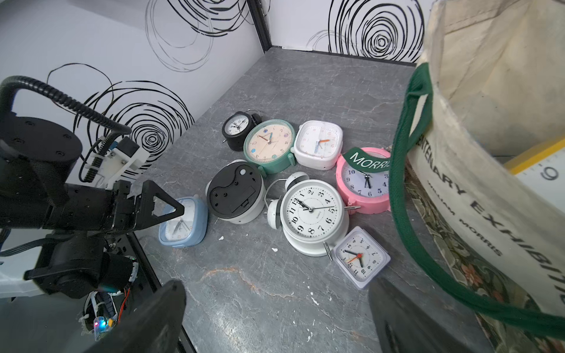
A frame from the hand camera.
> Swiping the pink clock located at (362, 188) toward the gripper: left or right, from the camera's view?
left
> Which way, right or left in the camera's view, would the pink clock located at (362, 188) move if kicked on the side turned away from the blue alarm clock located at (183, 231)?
left
